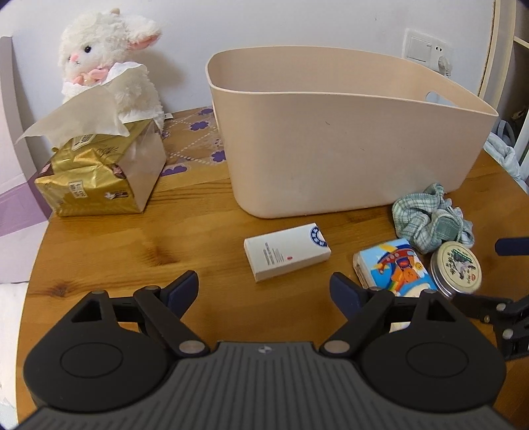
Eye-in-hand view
Would a person carrying the white plush lamb over to the small white box at (278, 253) have to move it toward the right or the left side of the photo?
A) left B) right

B) right

Compared with 20 mm, is the small white box at (278, 253) narrower?
A) Yes B) No

B) No

If someone slid the small white box at (278, 253) over to the white plush lamb, would it travel up or down in the frame?
A) down B) up

B) up

